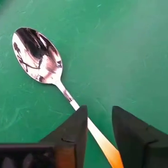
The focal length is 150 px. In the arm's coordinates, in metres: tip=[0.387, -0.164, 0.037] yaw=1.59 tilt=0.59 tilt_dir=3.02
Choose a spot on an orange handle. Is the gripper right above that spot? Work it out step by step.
Orange handle: at (99, 139)
Spot straight below the gripper: (94, 113)
Error right in the image ~ 0.002 m
Error up in the image ~ -0.022 m
Image right, in the arm's axes = (cos(yaw), sin(yaw)) = (cos(1.59), sin(1.59)) = (-0.019, 1.000)
Image up, in the arm's axes = (-sin(yaw), cos(yaw)) = (-1.000, -0.019)
Move = error right * image right + error up * image up = 0.002 * (-0.019, 1.000) + (-0.022) * (-1.000, -0.019) = (0.022, 0.002) m
Target = tip + move = (0.387, -0.164) + (0.022, 0.002) = (0.409, -0.162) m
Distance to move = sqrt(0.022**2 + 0.002**2) = 0.022 m
Lined up (within 0.02 m)? 0.022 >= 0.02, so no
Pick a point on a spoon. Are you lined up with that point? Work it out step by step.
Spoon: at (37, 53)
Spot straight below the gripper: (94, 113)
Error right in the image ~ -0.052 m
Error up in the image ~ 0.051 m
Image right, in the arm's axes = (cos(yaw), sin(yaw)) = (cos(1.59), sin(1.59)) = (-0.019, 1.000)
Image up, in the arm's axes = (-sin(yaw), cos(yaw)) = (-1.000, -0.019)
Move = error right * image right + error up * image up = -0.052 * (-0.019, 1.000) + 0.051 * (-1.000, -0.019) = (-0.050, -0.053) m
Target = tip + move = (0.387, -0.164) + (-0.050, -0.053) = (0.337, -0.217) m
Distance to move = sqrt((-0.050)**2 + (-0.053)**2) = 0.073 m
Lined up (within 0.02 m)? 0.073 >= 0.02, so no
